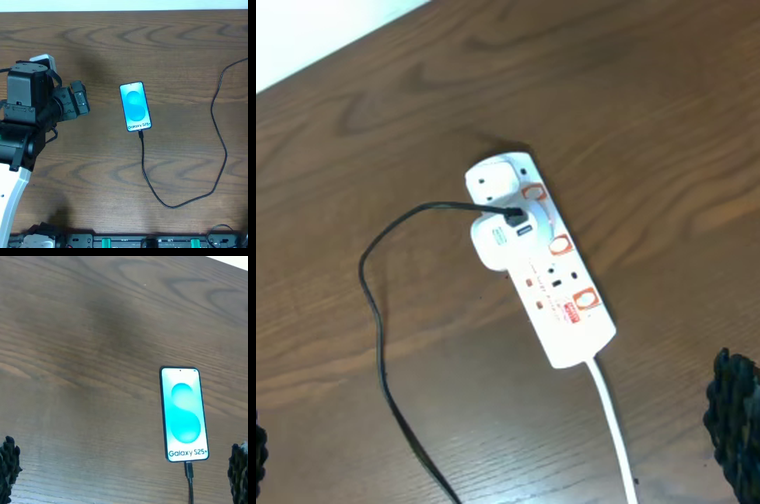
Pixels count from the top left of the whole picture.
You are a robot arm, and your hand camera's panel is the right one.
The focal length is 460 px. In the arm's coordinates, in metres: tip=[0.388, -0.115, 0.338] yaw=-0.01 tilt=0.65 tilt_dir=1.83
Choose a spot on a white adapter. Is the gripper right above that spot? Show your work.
White adapter: pixel (500, 244)
Where the gripper would land: (543, 354)
Gap right in the picture ≈ -0.032 m
Gap up in the picture ≈ 0.096 m
Picture right, in the arm's axes = (cos(yaw), sin(yaw)) = (cos(-0.01), sin(-0.01)) = (1.000, -0.010)
Picture up, in the arm's axes = (-sin(yaw), cos(yaw)) = (0.010, 1.000)
Move = gap right · picture right + gap up · picture up = -0.032 · (1.000, -0.010) + 0.096 · (0.010, 1.000) = (-0.031, 0.096) m
Goal = tip + move = (0.388, -0.115) + (-0.031, 0.096) = (0.357, -0.019) m
Distance to move = √((-0.031)² + 0.096²) = 0.101 m
Lined up (within 0.02 m)? 0.101 ≥ 0.02, so no
